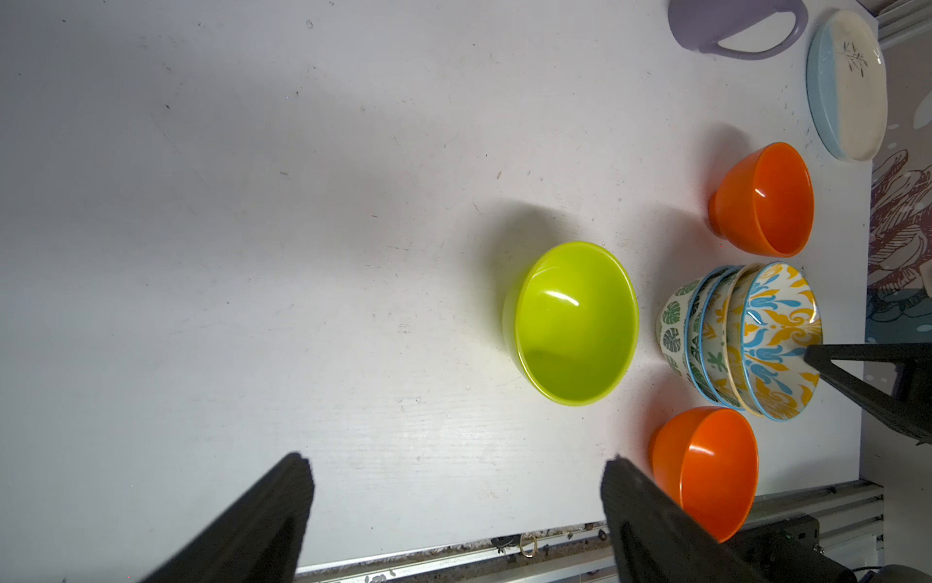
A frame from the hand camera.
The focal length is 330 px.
Prompt: If you want to line up with the lime green bowl seen at (575,323), is it a left or a right move?
Response: Right

Prompt: Let me know the depth of the lime green bowl seen at (575,323).
Response: 28.1 cm

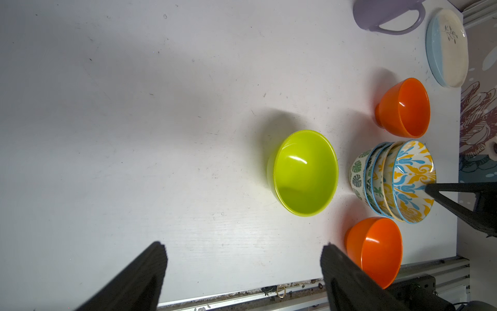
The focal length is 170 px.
Prompt: If you want to line up with the lime green bowl seen at (305,172), is it a left or a right move?
Response: Right

Prompt: Let me know the depth of the top floral bowl seen at (411,183).
Response: 30.3 cm

